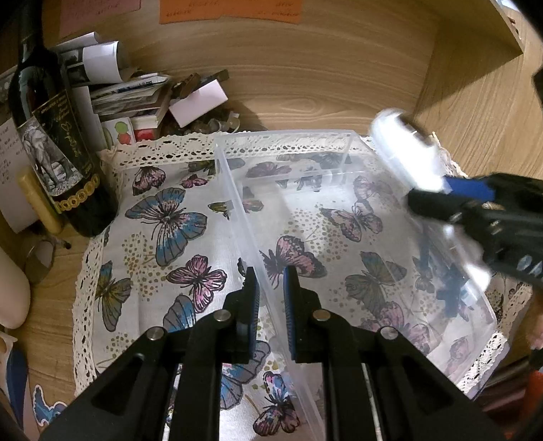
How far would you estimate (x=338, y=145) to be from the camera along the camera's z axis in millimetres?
241

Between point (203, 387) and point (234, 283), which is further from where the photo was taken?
point (234, 283)

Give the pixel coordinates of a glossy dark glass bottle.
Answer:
(54, 141)

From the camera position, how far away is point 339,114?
0.38 metres

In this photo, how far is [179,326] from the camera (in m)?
0.15

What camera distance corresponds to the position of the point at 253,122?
13.88 inches

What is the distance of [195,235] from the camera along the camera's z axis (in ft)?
0.67

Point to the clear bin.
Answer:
(308, 219)

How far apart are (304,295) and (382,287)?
0.443 ft

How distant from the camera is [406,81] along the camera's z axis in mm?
333

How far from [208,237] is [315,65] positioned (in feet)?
1.05

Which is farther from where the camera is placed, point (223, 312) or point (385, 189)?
point (385, 189)

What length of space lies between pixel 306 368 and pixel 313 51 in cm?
41.2

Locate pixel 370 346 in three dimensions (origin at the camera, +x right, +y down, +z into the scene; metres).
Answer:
(0.036, 0.046, 0.064)

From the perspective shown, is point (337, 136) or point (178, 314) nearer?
point (178, 314)

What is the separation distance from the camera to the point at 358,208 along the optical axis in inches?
10.09

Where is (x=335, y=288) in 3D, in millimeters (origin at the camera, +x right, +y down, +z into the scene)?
(57, 61, 184)

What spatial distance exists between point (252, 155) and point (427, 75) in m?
0.46

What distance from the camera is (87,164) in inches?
6.20
